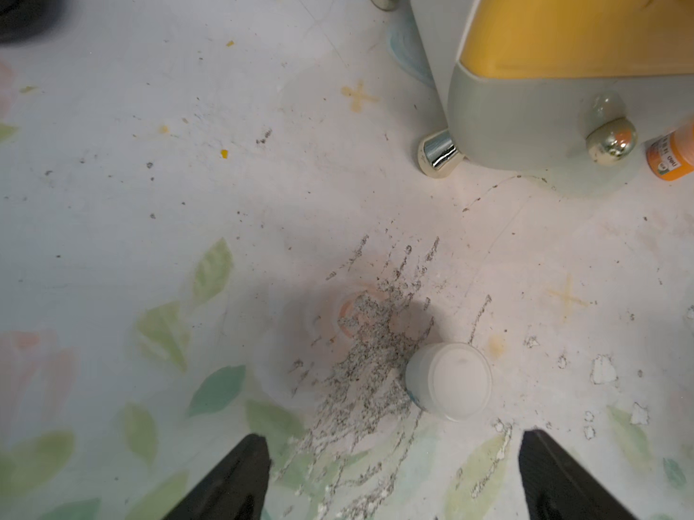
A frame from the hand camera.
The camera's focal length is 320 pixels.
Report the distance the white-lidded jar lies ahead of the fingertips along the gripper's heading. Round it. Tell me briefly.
Looks like 2 in.
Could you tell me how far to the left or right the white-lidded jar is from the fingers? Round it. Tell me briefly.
For the white-lidded jar: 1 in to the right.
